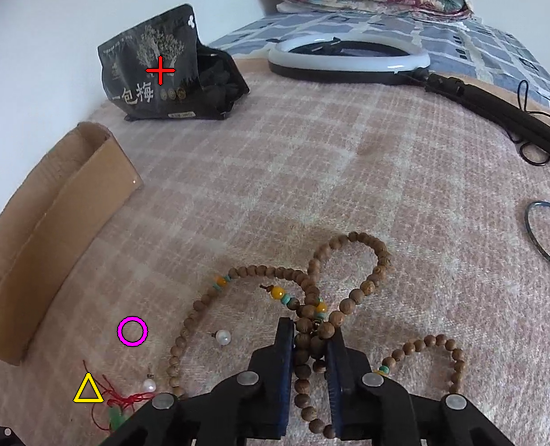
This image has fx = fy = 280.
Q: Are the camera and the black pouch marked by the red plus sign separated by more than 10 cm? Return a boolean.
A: True
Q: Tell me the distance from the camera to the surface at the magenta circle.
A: Depth: 16.1 cm.
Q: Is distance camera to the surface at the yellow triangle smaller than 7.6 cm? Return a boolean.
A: False
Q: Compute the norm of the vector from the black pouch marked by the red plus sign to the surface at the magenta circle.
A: Around 29.6 cm.
